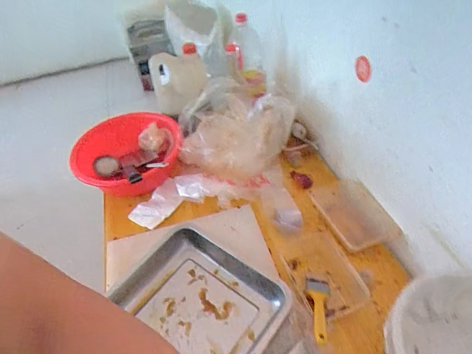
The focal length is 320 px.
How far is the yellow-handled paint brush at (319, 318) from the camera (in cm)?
56.0
